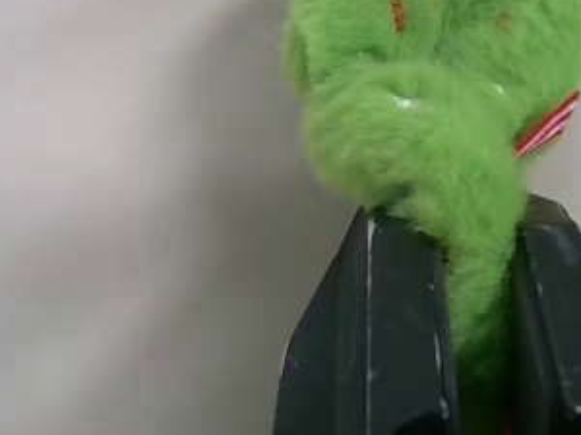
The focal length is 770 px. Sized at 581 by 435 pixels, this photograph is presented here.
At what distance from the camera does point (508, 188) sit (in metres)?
0.081

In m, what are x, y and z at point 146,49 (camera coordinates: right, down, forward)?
(-0.025, -0.030, 0.139)

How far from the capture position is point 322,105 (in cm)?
9.0

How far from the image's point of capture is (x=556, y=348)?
6.6cm

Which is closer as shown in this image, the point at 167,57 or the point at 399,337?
the point at 399,337

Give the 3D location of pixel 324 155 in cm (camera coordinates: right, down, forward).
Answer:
(0.4, -0.7, 8.6)

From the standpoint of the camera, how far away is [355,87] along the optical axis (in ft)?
0.292

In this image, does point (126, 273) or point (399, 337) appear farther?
point (126, 273)

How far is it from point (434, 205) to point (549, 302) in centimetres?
1.5

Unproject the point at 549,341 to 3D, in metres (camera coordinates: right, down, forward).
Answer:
(0.023, 0.011, 0.066)

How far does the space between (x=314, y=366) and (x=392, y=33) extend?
0.048 metres

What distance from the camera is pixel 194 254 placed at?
12.4cm

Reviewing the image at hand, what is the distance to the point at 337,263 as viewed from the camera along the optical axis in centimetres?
7.9

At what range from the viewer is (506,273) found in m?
0.076

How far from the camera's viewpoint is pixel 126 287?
0.125 meters

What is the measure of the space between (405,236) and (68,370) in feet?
0.218

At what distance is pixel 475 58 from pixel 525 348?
45mm

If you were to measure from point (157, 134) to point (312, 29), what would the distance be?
0.148ft

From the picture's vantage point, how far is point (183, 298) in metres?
0.122

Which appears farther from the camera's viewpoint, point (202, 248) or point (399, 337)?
point (202, 248)
